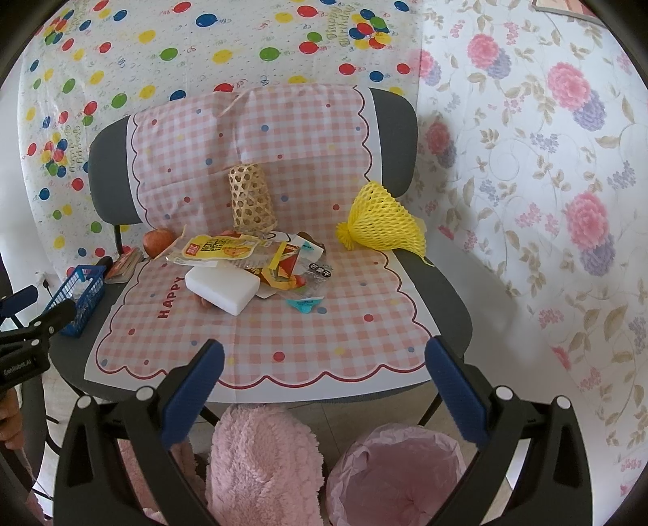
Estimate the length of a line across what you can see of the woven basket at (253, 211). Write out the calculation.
True size ≈ 7.4 cm
Opposite edges: (231, 201), (270, 196)
Apparent size = √((270 - 231)² + (201 - 196)²) = 39 px
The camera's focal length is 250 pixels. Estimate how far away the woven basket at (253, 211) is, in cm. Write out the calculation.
Depth = focal length × true size / apparent size = 250 × 7.4 / 39 = 47.4 cm
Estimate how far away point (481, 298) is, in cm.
58.2
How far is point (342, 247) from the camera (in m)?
0.537
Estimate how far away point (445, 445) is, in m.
0.354
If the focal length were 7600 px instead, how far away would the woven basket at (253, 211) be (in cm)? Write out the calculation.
Depth = focal length × true size / apparent size = 7600 × 7.4 / 39 = 1442.1 cm
